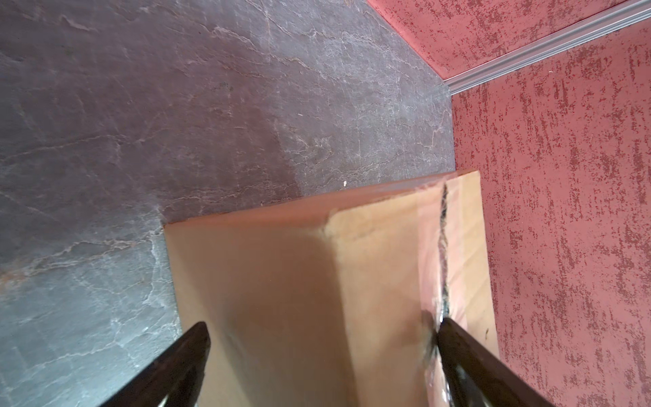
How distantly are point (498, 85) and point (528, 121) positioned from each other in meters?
0.118

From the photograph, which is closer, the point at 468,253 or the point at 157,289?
the point at 468,253

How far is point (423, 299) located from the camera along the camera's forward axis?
0.078m

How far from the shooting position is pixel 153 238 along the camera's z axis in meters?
0.158

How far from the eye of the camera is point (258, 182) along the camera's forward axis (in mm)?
216

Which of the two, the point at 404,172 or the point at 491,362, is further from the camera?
the point at 404,172

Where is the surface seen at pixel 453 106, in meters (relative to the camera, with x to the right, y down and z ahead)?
(0.386, -0.264, 0.674)

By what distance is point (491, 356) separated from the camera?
72 mm

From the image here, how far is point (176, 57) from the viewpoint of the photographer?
176mm

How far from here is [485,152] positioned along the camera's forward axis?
24.20 inches

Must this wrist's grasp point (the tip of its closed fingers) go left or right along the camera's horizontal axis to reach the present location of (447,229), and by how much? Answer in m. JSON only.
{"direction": "right", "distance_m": 0.051}

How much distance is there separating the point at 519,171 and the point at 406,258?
68.0 cm

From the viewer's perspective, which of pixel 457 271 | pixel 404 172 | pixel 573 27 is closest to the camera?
pixel 457 271

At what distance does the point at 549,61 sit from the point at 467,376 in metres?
0.747

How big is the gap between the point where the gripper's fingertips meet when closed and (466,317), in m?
0.071

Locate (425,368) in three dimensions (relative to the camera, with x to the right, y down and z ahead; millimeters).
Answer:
(36, 55, 80)

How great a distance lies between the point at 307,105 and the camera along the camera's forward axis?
26.6 cm

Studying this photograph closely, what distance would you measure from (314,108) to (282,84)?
0.149ft

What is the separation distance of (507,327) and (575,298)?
15.3 cm

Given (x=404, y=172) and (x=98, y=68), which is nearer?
(x=98, y=68)

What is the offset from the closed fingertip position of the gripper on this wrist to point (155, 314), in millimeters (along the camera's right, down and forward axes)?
(-114, 21, 62)

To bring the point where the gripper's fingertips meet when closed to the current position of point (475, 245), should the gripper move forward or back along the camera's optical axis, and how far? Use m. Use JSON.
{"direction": "forward", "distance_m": 0.026}

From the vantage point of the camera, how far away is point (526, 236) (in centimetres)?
55.2

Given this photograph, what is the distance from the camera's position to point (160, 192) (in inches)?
6.44

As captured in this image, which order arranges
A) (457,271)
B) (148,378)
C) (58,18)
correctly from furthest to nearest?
1. (58,18)
2. (457,271)
3. (148,378)

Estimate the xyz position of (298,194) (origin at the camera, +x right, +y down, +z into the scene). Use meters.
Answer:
(-0.026, -0.008, 0.248)

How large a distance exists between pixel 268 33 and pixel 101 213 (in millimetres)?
209
